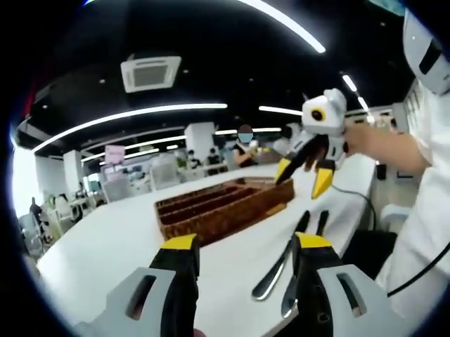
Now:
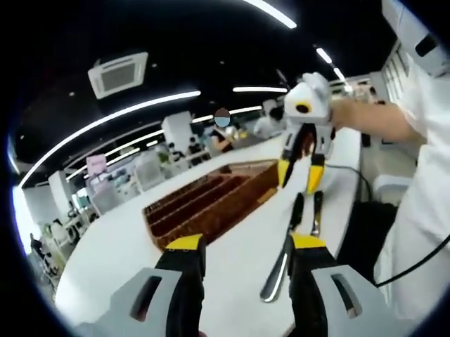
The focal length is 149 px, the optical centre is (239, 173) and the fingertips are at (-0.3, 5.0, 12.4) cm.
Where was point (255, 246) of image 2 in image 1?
[256, 251]
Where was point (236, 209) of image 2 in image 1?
[244, 216]
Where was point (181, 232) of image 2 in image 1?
[190, 226]
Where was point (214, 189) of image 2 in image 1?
[227, 196]
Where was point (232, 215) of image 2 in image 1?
[239, 221]
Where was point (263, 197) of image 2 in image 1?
[272, 210]
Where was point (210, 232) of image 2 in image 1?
[216, 233]
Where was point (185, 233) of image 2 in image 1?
[193, 227]
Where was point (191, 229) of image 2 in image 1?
[199, 225]
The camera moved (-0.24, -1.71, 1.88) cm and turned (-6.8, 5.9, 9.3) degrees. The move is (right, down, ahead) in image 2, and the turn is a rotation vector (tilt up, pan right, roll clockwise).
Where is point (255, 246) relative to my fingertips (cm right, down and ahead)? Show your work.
Same point in image 1: (256, 251)
Lens distortion: small
With the camera's turn undone = (256, 251) rotated by (6.8, -5.9, -9.3) degrees = (250, 227)
Parallax in y = 227 - 246 = -19 px
Pixels from centre = 227 - 173 = 54 px
Depth = (focal length * move down - pixels from centre * move ahead) / parallax = (149 * (-1.71) - 54 * 1.88) / (-19) = (-254.79 - 101.52) / (-19) = -356.31 / (-19) = 18.8 cm
Right of the camera: about 2.2 cm
Down from the camera: about 10.2 cm
Offset = (right, down, depth) - fingertips = (2.2, 10.2, 18.8) - (-0.3, 5.0, 12.4) = (2.5, 5.2, 6.4) cm
Is that point where the fingertips would close? no
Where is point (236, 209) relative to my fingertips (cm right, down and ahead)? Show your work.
Same point in image 1: (244, 216)
Lens distortion: too large to triangulate
Depth: about 27.7 cm
Right of the camera: about -0.5 cm
Down from the camera: about 6.9 cm
Offset = (right, down, depth) - fingertips = (-0.5, 6.9, 27.7) - (-0.3, 5.0, 12.4) = (-0.2, 1.9, 15.3) cm
Is that point where the fingertips would close? no
